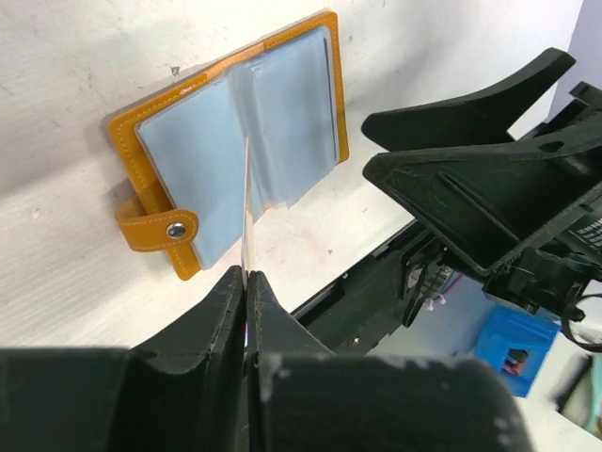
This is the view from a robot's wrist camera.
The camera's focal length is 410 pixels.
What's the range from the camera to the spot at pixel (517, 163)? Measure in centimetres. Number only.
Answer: 19.8
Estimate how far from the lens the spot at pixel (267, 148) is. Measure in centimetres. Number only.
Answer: 24.5
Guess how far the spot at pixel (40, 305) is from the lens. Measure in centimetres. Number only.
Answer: 19.3
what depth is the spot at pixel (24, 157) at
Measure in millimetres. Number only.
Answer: 163
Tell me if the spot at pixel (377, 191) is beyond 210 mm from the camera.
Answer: yes
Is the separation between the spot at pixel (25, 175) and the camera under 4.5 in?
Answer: no
